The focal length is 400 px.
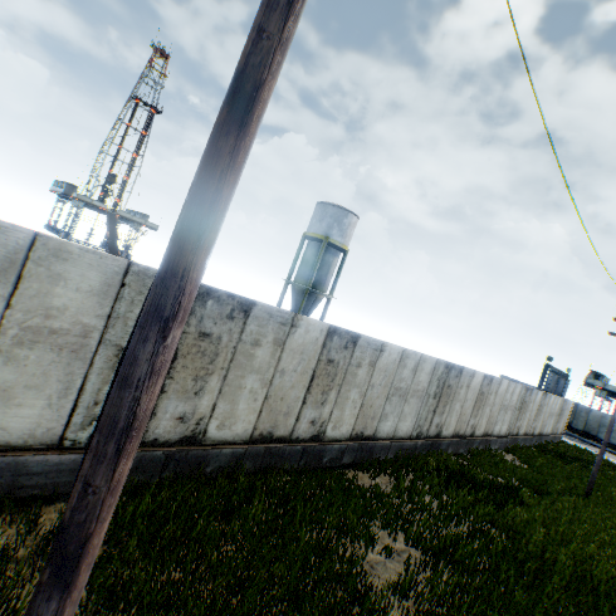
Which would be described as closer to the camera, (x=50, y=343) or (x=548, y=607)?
(x=50, y=343)

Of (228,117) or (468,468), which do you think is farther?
(468,468)

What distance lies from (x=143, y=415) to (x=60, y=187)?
74322 mm

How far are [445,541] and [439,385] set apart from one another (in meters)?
6.60

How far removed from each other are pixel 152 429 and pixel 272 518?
266 cm

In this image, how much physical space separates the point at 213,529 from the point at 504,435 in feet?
65.1

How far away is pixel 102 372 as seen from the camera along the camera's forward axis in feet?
20.5

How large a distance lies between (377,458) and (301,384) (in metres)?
4.99

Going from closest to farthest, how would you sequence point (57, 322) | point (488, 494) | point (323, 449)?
point (57, 322), point (323, 449), point (488, 494)

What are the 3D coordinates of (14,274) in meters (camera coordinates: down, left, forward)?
(-0.43, 3.70, 5.14)

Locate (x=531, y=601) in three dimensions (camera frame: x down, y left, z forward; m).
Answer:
(5.44, -4.16, 7.75)

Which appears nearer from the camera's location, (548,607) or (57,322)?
(57,322)

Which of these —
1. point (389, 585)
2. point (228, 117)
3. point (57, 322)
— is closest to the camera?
point (228, 117)

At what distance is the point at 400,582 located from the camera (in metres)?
6.99

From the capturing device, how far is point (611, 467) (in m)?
29.5

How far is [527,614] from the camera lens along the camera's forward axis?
748 centimetres

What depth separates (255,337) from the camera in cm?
814

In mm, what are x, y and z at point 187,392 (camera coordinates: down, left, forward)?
(1506, 2158, 7403)

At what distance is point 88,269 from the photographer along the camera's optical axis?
571 cm

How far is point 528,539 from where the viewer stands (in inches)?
418

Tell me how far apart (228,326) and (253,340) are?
2.35ft

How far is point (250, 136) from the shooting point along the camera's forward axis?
197 centimetres

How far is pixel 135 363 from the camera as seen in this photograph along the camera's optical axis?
194 cm
